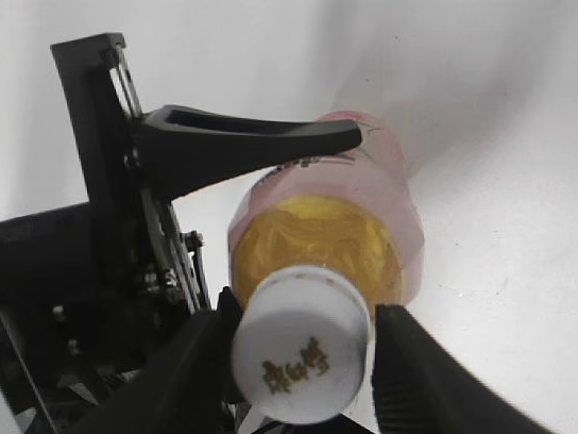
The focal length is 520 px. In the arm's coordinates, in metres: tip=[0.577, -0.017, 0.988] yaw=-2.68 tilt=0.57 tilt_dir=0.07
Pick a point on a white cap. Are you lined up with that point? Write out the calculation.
White cap: pixel (302, 337)
Going straight down, the gripper lands at: (297, 345)
Offset right in the picture ~ 0.005 m
Offset up in the picture ~ 0.005 m
Picture right, in the arm's axes = (cos(yaw), sin(yaw)) = (cos(-2.68), sin(-2.68)) = (-0.895, -0.445)
Picture up, in the arm's axes = (-sin(yaw), cos(yaw)) = (0.445, -0.895)
Move = offset right * picture right + offset up * picture up = 0.005 * (-0.895, -0.445) + 0.005 * (0.445, -0.895) = (-0.002, -0.007) m
New position = tip + move = (0.577, -0.017) + (-0.002, -0.007) = (0.575, -0.024) m
Distance to move = sqrt((-0.002)**2 + (-0.007)**2) = 0.007 m
Lined up (within 0.02 m)? 0.007 < 0.02, so yes
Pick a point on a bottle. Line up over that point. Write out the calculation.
Bottle: pixel (325, 238)
Going straight down, the gripper lands at: (297, 345)
Offset right in the picture ~ -0.011 m (measured parallel to the ground, though from here the point appears right of the landing spot)
Offset up in the picture ~ 0.017 m
Picture right, in the arm's axes = (cos(yaw), sin(yaw)) = (cos(-2.68), sin(-2.68)) = (-0.895, -0.445)
Picture up, in the arm's axes = (-sin(yaw), cos(yaw)) = (0.445, -0.895)
Move = offset right * picture right + offset up * picture up = -0.011 * (-0.895, -0.445) + 0.017 * (0.445, -0.895) = (0.017, -0.010) m
New position = tip + move = (0.577, -0.017) + (0.017, -0.010) = (0.594, -0.027) m
Distance to move = sqrt(0.017**2 + (-0.010)**2) = 0.01972 m
Lined up before moving (within 0.02 m)? 0.01972 < 0.02, so yes
